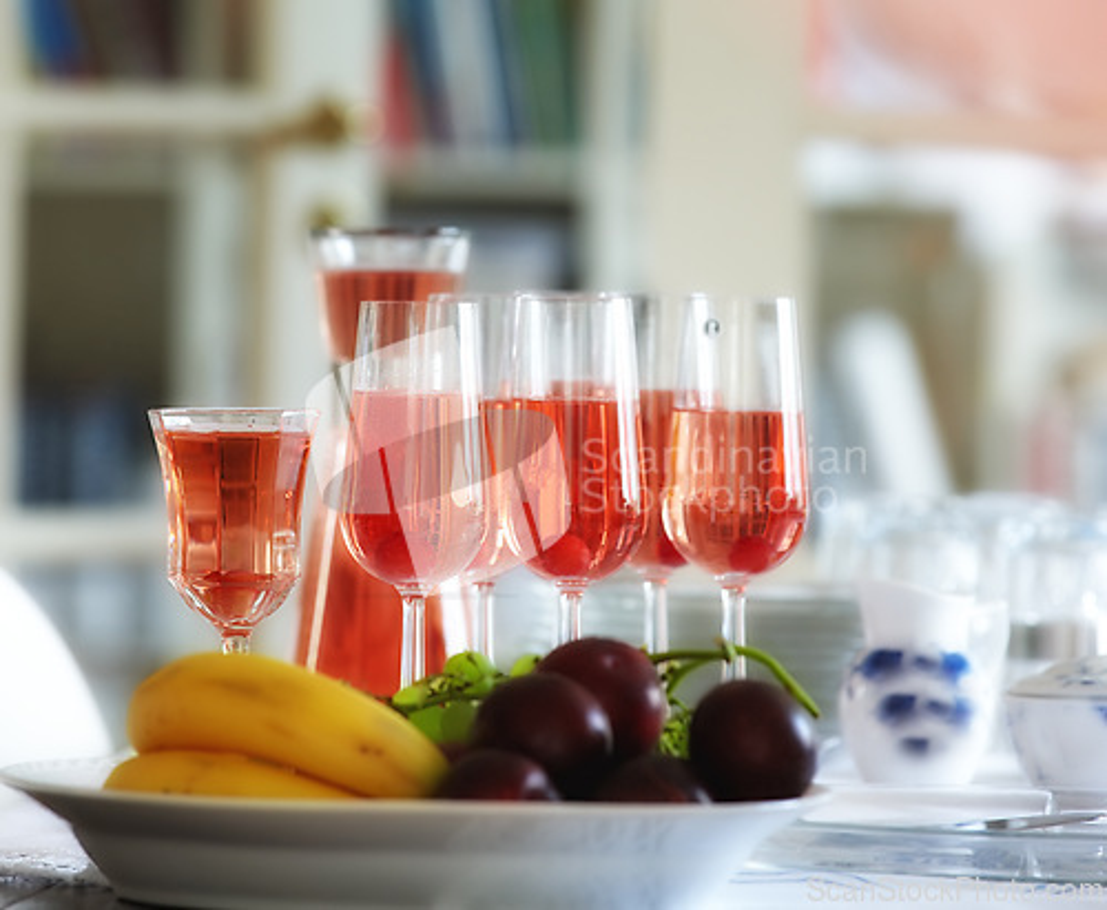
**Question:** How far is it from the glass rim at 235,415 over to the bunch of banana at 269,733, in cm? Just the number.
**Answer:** 22.7

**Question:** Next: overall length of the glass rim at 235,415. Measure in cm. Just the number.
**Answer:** 7.6

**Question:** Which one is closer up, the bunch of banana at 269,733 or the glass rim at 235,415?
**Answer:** bunch of banana

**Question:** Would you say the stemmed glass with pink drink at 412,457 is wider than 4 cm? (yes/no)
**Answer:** Yes.

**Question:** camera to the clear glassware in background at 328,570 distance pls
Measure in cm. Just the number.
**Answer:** 156.9

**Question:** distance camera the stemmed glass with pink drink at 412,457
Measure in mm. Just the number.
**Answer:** 1323

